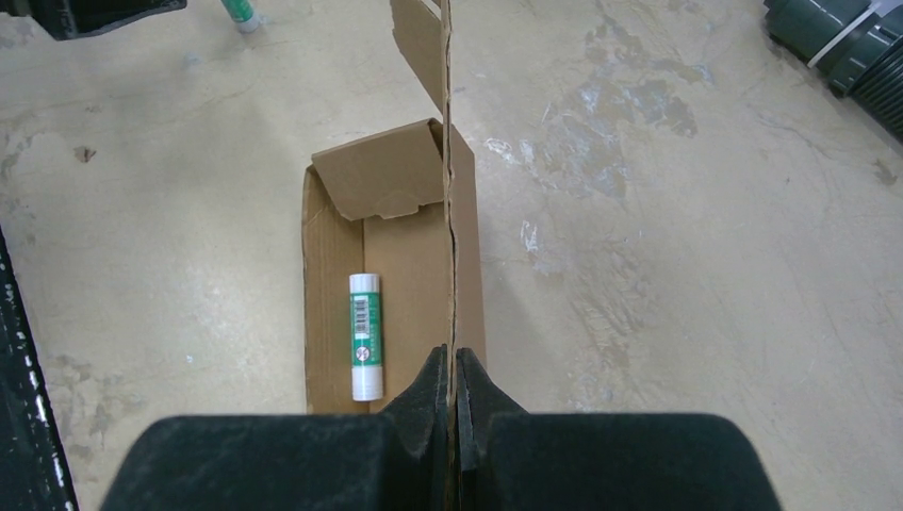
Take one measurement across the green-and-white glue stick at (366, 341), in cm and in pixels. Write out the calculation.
Real size ≈ 8.2 cm
Opposite edges: (364, 273), (368, 400)
Size in the image = sqrt((368 - 364)^2 + (400 - 273)^2) = 127 px
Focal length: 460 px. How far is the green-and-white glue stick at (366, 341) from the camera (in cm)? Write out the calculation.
Depth = focal length * real size / size in the image = 460 * 8.2 / 127 = 29.7 cm
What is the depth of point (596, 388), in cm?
31.9
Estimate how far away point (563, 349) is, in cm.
32.7
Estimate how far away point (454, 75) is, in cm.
38.8
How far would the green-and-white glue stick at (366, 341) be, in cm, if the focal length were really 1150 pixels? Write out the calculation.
Depth = focal length * real size / size in the image = 1150 * 8.2 / 127 = 74.3 cm
